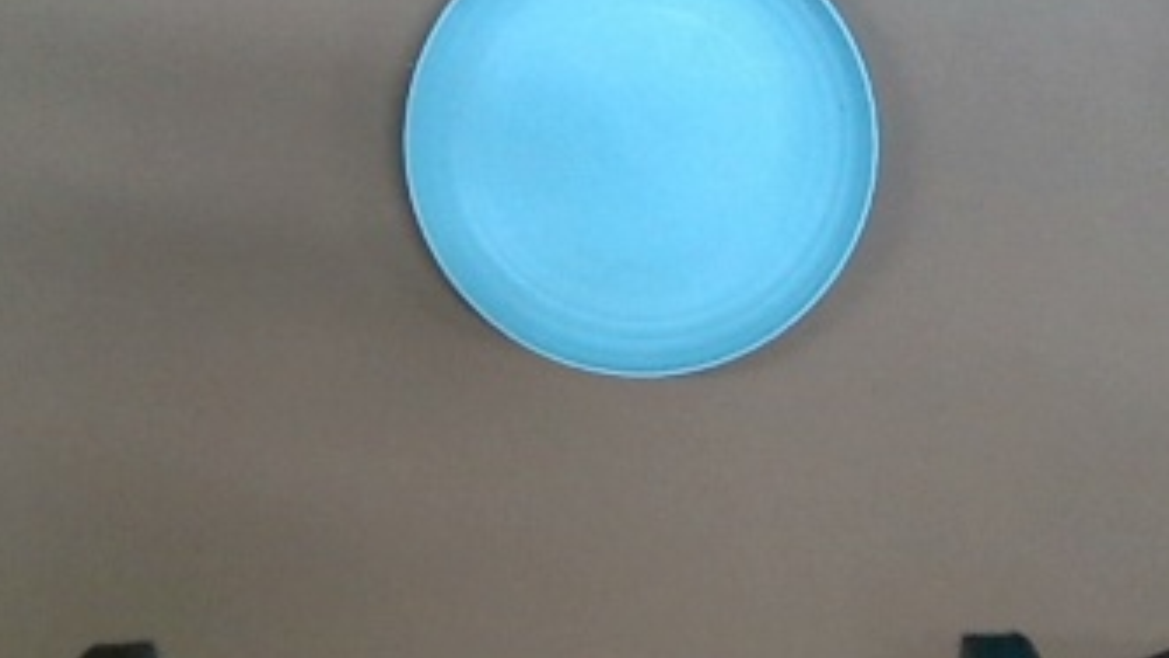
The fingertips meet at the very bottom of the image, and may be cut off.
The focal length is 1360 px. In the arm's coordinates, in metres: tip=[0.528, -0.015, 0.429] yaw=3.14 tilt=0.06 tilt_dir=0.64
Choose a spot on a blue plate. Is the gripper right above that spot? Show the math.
Blue plate: pixel (642, 138)
Going straight down, the gripper lands at: (670, 148)
Offset right in the image ≈ -0.013 m
Offset up in the image ≈ 0.005 m
Image right, in the arm's axes = (cos(yaw), sin(yaw)) = (cos(3.14), sin(3.14)) = (-1.000, 0.002)
Image up, in the arm's axes = (-sin(yaw), cos(yaw)) = (-0.002, -1.000)
Move = offset right × image right + offset up × image up = -0.013 × (-1.000, 0.002) + 0.005 × (-0.002, -1.000) = (0.013, -0.005) m
Target = tip + move = (0.528, -0.015) + (0.013, -0.005) = (0.541, -0.020) m
Distance to move = √(0.013² + (-0.005)²) = 0.014 m
Lined up (within 0.02 m)? 0.014 < 0.02, so yes
